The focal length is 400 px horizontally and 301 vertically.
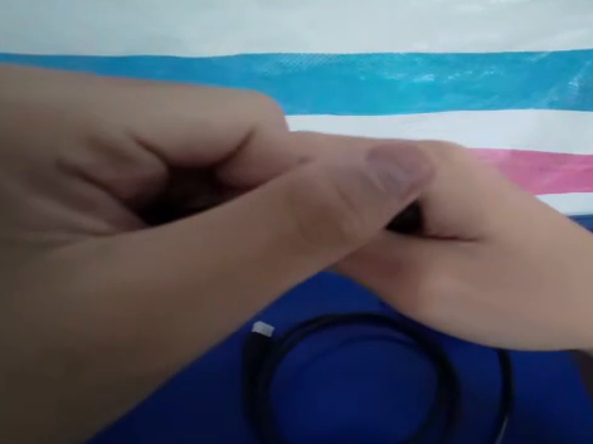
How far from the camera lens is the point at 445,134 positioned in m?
0.40

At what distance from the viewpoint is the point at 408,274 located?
8.3 cm

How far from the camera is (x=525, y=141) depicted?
38.1 centimetres

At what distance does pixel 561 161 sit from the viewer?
387mm

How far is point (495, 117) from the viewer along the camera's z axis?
0.38 meters

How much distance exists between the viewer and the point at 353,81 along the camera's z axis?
33.6 centimetres

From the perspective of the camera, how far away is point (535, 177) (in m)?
0.41

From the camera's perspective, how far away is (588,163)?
0.38 metres

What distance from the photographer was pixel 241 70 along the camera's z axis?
12.95 inches
